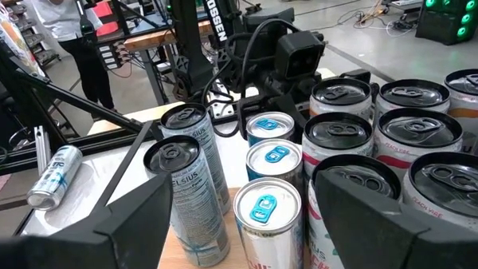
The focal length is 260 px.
Turning the photo 90 degrees so its left edge becomes the bottom, would the black-topped can at pixel <340, 94> be above or below the gripper?
above
Suppose the image is mirrored so that its top and bottom trade places. Is the dark-topped can at pixel <417, 132> then on the left or right side?
right
If the black-topped can at pixel <340, 94> and the dark-topped can at pixel <417, 132> were swept leftward together in the camera's view, which of the dark-topped can at pixel <417, 132> or the black-topped can at pixel <340, 94> would be at the back, liable to be bumped from behind?
the dark-topped can
In image coordinates where y increases downward, which object has the smaller y value: the black-topped can at pixel <340, 94> or the silver can at pixel <176, 156>?
the black-topped can
If the gripper moved left, as seen from its wrist camera, would that carry it toward the silver can at pixel <176, 156>?
yes
If the gripper moved a little to the left in this view, would it get closer to the silver can at pixel <176, 156>?
yes
